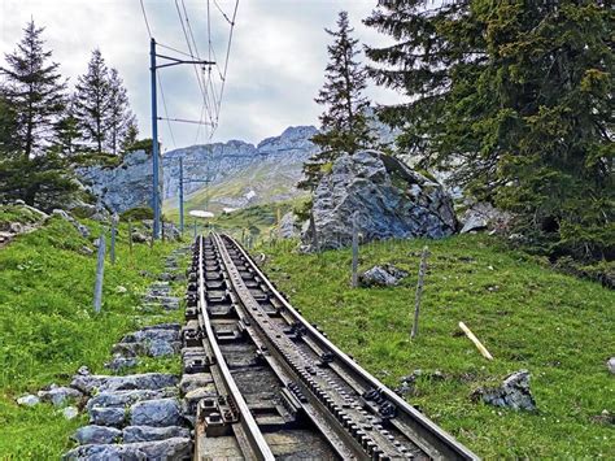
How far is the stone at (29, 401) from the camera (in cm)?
637.9
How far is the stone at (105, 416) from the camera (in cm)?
544.5
